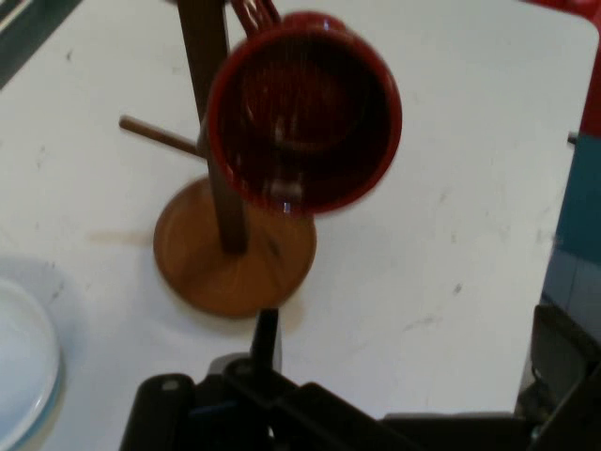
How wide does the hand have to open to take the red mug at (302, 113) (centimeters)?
10.0 cm
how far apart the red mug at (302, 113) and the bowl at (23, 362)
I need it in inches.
12.3 in
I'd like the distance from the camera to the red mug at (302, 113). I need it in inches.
14.1 in
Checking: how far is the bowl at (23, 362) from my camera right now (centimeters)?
46.9 cm
